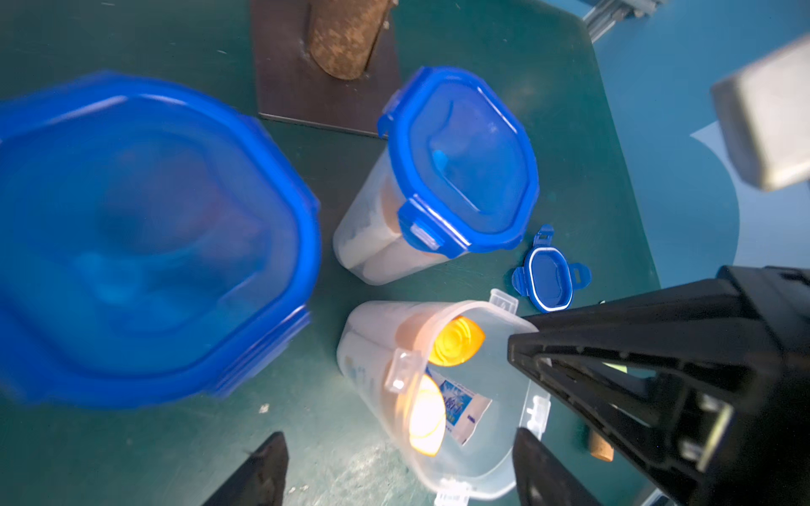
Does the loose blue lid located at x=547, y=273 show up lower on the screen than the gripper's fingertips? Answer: no
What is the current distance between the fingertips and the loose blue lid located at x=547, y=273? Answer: around 32.8 cm
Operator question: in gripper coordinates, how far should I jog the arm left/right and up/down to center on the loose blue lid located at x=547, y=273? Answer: 18.8 cm right; 7.3 cm down
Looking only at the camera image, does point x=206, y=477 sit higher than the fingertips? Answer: no
